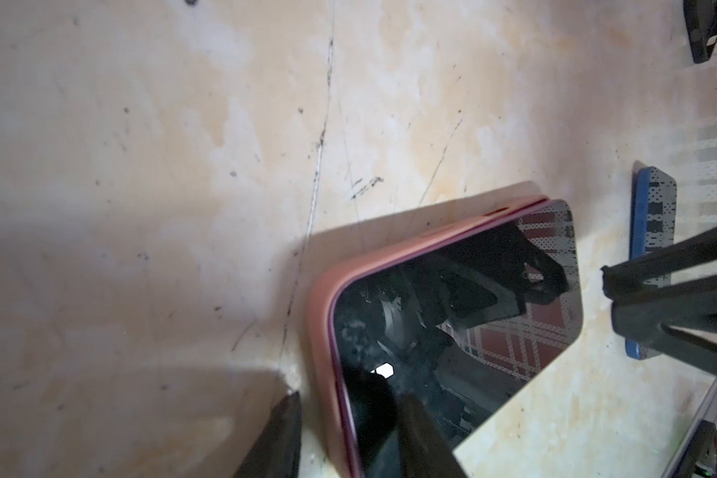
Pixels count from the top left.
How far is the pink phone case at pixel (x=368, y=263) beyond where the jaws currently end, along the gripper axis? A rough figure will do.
2 centimeters in the pointing direction.

